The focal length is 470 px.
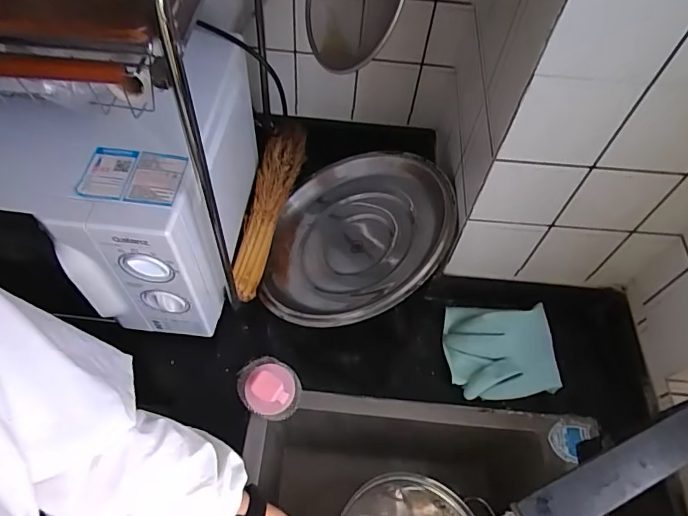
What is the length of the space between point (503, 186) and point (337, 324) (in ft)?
0.841

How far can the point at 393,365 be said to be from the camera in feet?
2.196

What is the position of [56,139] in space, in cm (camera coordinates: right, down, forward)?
(-29.8, -12.3, 48.6)

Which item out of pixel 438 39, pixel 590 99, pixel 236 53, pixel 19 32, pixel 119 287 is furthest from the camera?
pixel 438 39

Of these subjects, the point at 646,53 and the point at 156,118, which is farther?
the point at 156,118

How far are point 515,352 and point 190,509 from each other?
441mm

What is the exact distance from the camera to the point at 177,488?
1.299ft

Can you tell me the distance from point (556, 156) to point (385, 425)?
0.401 m

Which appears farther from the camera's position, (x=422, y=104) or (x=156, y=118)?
(x=422, y=104)

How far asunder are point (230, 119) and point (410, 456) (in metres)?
0.620

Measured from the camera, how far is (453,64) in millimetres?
745

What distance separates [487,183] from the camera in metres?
0.526

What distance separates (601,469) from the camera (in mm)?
314

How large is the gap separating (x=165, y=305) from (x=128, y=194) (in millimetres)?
159

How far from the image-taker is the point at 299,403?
0.621m

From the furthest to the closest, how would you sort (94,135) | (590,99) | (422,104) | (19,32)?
1. (422,104)
2. (94,135)
3. (590,99)
4. (19,32)

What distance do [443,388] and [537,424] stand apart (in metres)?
0.128

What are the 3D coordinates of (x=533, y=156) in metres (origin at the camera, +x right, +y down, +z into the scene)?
(0.194, -0.104, 0.490)

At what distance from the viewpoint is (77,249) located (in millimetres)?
477

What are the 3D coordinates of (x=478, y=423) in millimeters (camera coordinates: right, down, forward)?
(176, 216, 625)

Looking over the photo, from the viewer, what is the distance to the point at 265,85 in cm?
80.9

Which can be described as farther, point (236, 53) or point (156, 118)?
point (236, 53)

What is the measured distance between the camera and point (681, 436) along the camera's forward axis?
332 mm
